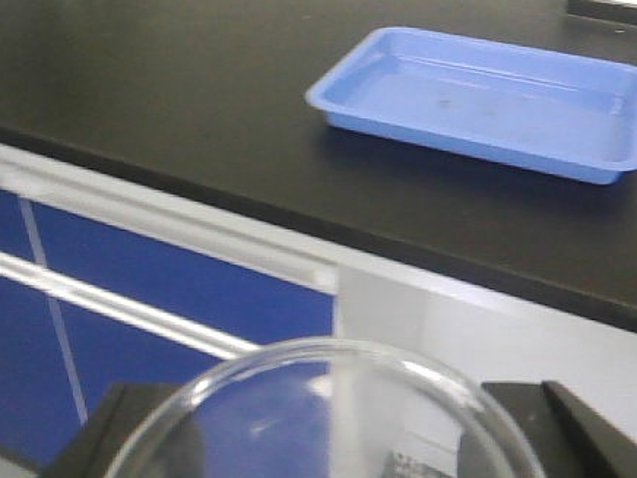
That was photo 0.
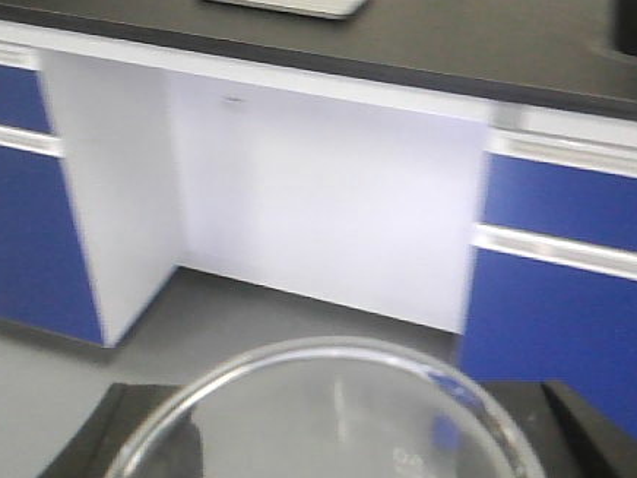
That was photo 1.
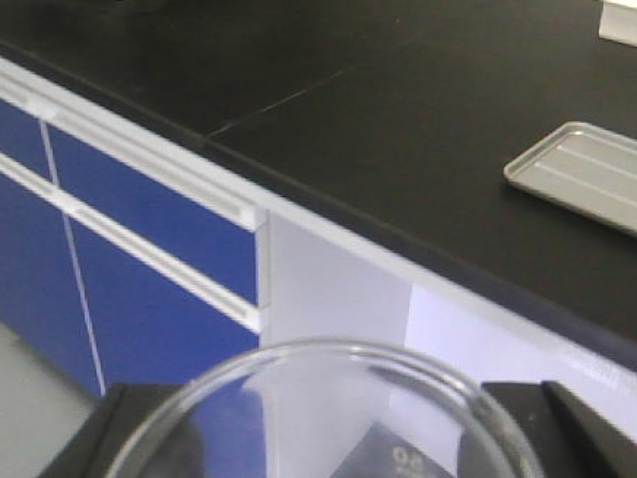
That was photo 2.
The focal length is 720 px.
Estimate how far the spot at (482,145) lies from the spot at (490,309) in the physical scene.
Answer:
213 mm
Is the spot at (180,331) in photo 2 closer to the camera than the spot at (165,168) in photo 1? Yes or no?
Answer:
yes
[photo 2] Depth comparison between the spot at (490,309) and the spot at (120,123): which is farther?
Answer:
the spot at (120,123)
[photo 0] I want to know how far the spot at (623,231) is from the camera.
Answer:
603 mm
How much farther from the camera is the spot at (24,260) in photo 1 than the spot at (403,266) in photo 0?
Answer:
754 mm
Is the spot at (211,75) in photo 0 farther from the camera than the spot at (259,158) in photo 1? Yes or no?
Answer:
no
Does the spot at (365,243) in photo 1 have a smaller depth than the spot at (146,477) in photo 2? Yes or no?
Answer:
no
